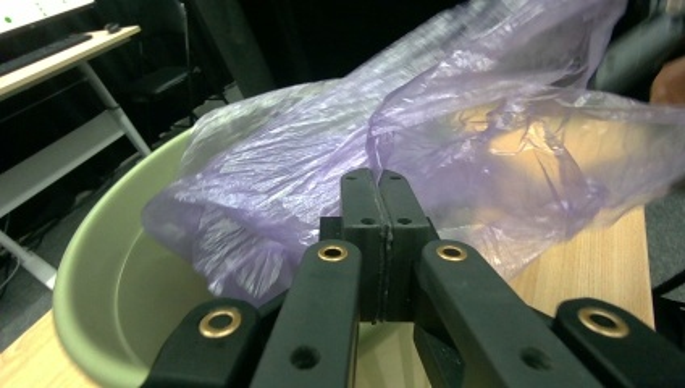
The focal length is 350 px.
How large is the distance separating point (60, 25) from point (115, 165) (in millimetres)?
752

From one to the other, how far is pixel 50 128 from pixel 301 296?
225.4 centimetres

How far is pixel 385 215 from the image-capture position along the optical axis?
0.092 meters

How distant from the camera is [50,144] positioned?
169.6 centimetres

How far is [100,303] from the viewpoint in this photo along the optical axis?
0.177m

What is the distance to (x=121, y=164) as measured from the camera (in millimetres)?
2080

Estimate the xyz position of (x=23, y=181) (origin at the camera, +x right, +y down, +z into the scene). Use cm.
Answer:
(-145.4, -5.7, 158.4)

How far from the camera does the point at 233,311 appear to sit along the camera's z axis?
6.1 cm

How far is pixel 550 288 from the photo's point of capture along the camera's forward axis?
1.030ft

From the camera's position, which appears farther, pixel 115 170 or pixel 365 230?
pixel 115 170

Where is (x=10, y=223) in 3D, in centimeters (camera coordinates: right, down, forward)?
(-159.2, 14.2, 166.9)

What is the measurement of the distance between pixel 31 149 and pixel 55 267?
1.985 feet

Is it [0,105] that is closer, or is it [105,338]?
[105,338]

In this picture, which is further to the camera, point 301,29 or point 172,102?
point 172,102

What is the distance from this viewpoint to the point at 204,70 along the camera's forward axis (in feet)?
6.716

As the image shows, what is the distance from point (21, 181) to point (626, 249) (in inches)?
83.87

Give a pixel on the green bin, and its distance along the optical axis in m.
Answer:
[104, 274], 0.193 m

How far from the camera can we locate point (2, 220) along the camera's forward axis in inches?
63.40
